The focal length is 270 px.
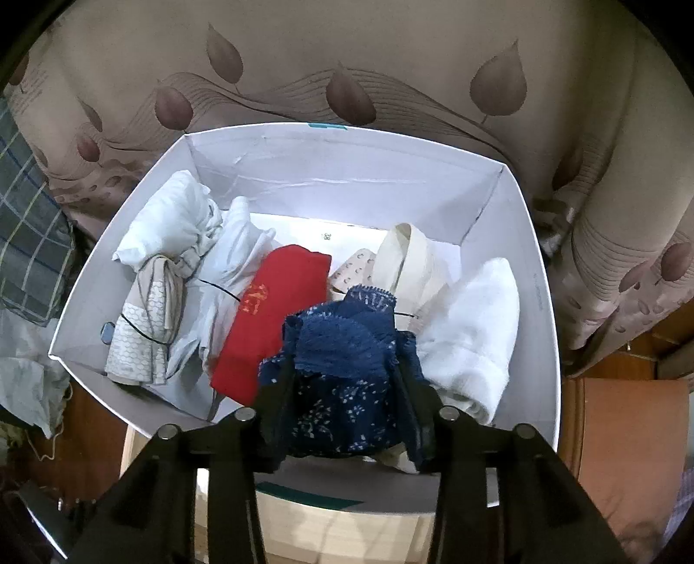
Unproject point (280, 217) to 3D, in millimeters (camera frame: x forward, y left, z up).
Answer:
(280, 72, 90)

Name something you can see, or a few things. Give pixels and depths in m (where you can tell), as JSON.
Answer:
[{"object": "white box", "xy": [533, 277], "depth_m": 0.132}, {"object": "leaf-print curtain", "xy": [347, 65]}, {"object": "white towel", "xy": [472, 339], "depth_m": 0.118}, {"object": "red garment", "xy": [273, 321], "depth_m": 0.174}]

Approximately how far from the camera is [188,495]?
4.7 centimetres

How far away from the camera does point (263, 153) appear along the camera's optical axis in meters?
0.21

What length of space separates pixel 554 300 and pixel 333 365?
0.34 metres

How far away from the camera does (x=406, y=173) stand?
20.6 centimetres

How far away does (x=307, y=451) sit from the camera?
0.09 m

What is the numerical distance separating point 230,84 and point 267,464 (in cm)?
37.9

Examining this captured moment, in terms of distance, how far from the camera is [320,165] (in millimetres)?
215

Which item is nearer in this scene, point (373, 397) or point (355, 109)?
point (373, 397)

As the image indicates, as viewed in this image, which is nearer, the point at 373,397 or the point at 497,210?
the point at 373,397

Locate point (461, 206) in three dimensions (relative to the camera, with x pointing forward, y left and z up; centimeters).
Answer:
(22.1, -10.8, 8.5)

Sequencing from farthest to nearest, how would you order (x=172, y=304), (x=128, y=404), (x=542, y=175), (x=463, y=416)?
(x=542, y=175)
(x=172, y=304)
(x=128, y=404)
(x=463, y=416)

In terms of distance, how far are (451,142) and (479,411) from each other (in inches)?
10.79

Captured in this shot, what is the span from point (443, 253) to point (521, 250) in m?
0.12

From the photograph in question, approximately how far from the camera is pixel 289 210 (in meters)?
0.27

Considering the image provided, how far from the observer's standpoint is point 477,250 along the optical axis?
0.737 ft

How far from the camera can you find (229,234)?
0.20 metres
